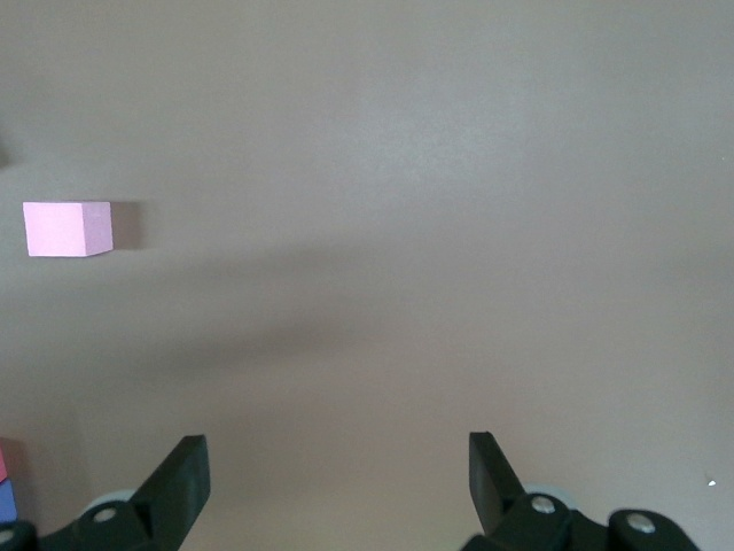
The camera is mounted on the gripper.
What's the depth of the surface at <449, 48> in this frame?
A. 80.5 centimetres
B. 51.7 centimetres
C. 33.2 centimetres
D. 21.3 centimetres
B. 51.7 centimetres
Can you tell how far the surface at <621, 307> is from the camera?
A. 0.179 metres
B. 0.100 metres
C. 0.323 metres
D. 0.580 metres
D. 0.580 metres
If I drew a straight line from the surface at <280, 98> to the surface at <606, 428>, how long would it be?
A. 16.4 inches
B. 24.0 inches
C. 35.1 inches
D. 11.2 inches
B. 24.0 inches
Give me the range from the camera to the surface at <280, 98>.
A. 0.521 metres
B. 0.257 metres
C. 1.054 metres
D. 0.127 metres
A. 0.521 metres
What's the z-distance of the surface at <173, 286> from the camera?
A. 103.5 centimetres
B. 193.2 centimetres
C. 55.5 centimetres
C. 55.5 centimetres
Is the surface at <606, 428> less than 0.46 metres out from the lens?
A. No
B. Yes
A. No
